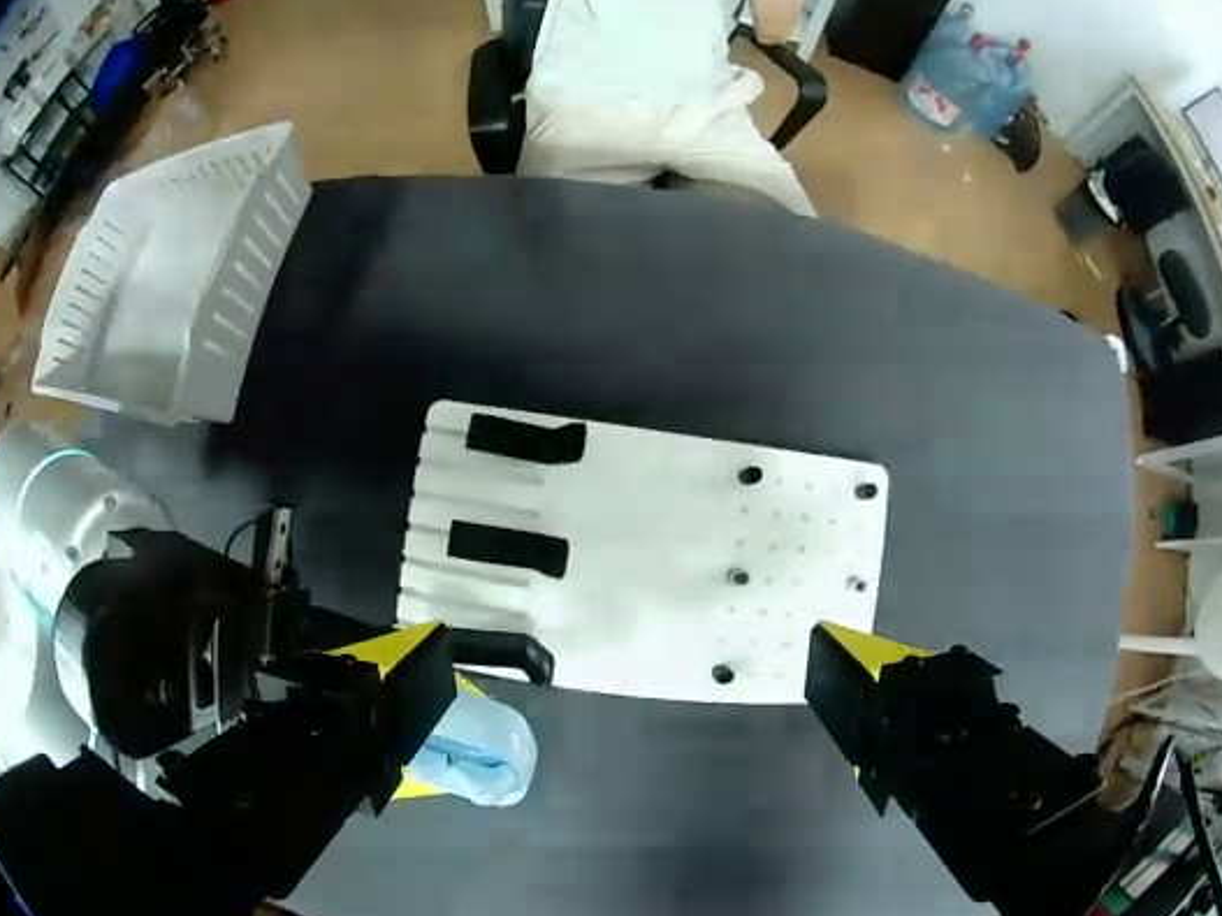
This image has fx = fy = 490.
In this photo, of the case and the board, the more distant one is the board.
